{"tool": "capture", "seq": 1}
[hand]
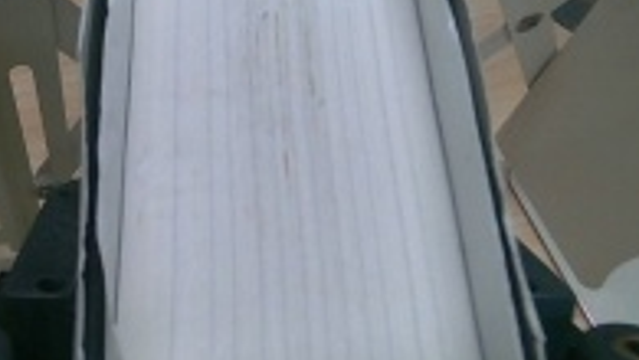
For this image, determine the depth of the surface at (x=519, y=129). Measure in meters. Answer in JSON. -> {"value_m": 0.316}
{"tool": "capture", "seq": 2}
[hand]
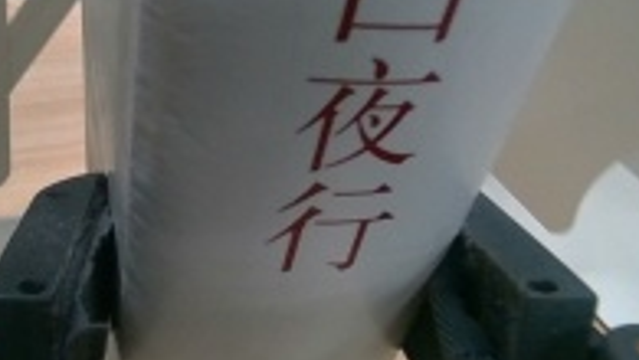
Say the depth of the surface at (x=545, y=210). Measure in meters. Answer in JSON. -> {"value_m": 0.287}
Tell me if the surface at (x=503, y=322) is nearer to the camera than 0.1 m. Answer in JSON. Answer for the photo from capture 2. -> {"value": true}
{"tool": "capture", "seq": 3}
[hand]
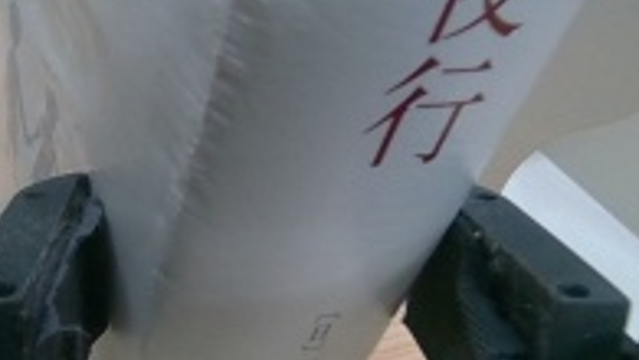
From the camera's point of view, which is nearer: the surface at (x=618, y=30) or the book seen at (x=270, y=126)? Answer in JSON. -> {"value": "book seen at (x=270, y=126)"}
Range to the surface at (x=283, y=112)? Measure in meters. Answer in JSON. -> {"value_m": 0.065}
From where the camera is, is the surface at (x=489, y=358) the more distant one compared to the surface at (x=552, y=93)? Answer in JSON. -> {"value": false}
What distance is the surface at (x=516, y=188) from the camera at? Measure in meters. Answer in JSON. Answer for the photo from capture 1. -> {"value_m": 0.341}
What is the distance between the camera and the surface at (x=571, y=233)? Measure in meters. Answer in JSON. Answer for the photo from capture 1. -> {"value_m": 0.304}
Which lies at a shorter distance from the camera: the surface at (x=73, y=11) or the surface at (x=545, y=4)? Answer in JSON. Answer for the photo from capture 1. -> {"value": "surface at (x=73, y=11)"}
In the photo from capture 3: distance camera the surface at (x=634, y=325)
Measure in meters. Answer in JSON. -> {"value_m": 0.280}
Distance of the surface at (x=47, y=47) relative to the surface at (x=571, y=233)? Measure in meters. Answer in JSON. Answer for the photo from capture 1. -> {"value_m": 0.216}
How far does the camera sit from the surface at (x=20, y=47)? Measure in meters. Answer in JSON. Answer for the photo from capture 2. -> {"value_m": 0.211}
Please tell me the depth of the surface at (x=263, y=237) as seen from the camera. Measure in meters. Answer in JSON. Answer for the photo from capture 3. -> {"value_m": 0.073}
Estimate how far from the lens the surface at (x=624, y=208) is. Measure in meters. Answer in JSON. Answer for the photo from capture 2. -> {"value_m": 0.342}
